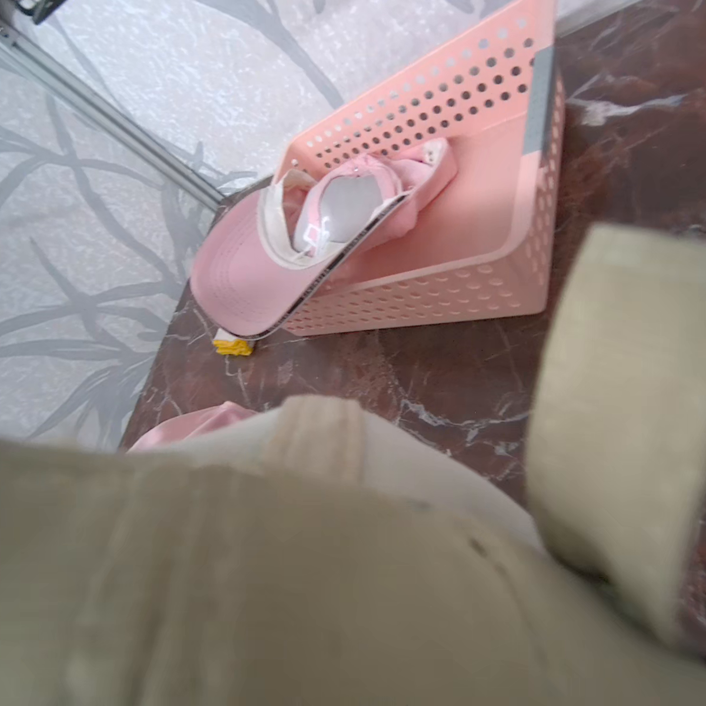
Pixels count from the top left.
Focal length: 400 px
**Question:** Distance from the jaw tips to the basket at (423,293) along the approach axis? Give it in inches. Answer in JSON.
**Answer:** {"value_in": 8.2}

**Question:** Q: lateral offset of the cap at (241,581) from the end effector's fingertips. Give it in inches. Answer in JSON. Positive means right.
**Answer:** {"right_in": -0.7}

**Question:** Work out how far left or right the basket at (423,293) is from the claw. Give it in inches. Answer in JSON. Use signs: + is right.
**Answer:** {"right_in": 1.5}

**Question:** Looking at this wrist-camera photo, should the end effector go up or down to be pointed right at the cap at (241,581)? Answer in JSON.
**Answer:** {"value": "up"}

